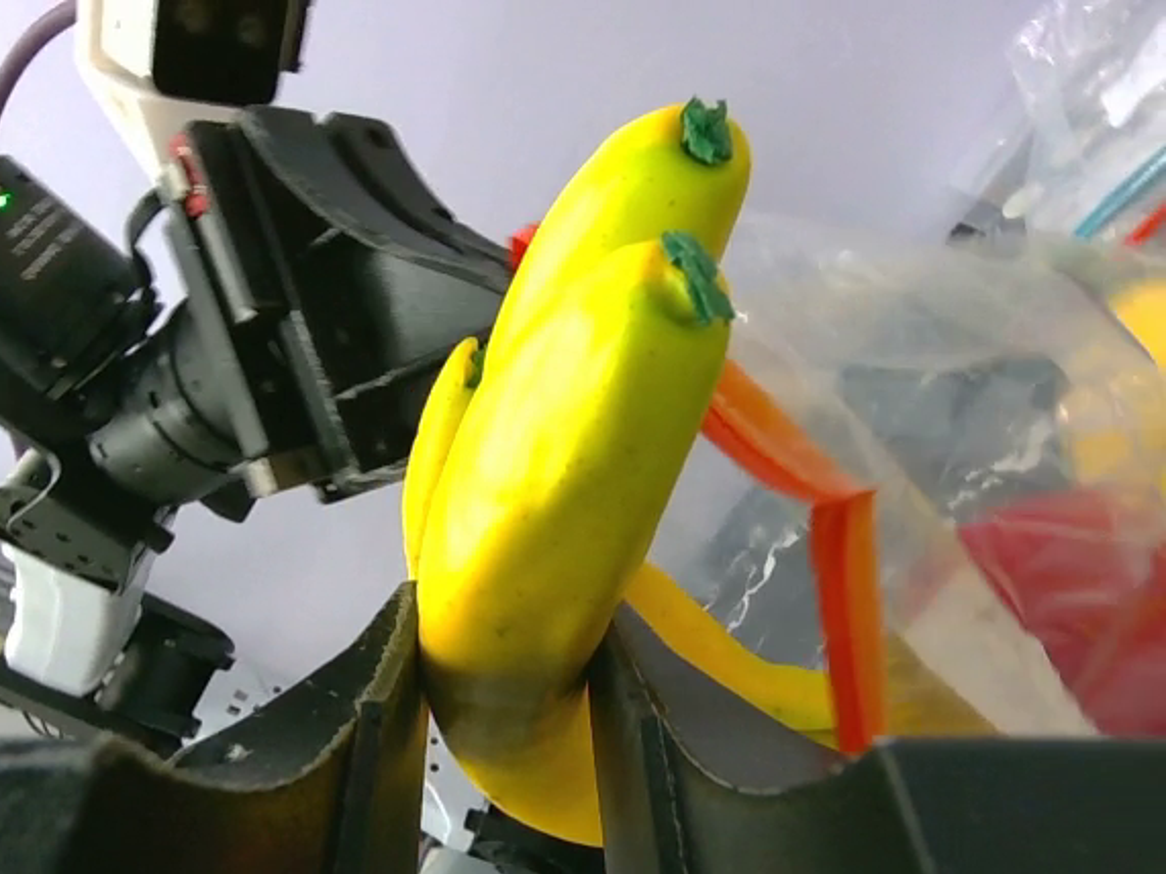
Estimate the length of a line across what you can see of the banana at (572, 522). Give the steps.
Physical size ≈ 3.0 cm
Opposite edges: (436, 487), (649, 542)
Apparent size = sqrt((649 - 436)^2 + (542 - 487)^2) = 220 px
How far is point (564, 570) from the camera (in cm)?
9.9
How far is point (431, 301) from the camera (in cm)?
19.3
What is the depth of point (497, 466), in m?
0.10
